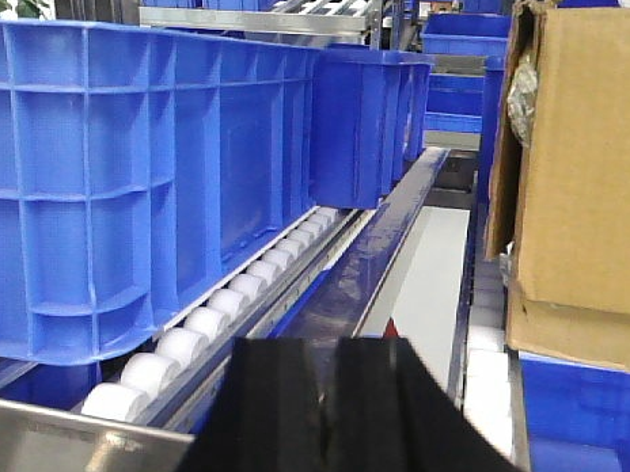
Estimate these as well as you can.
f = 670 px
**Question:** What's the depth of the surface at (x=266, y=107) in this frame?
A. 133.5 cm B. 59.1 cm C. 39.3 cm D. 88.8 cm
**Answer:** B

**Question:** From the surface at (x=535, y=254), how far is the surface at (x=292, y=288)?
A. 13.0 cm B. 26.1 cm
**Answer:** B

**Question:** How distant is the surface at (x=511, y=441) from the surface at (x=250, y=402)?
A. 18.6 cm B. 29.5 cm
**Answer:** B

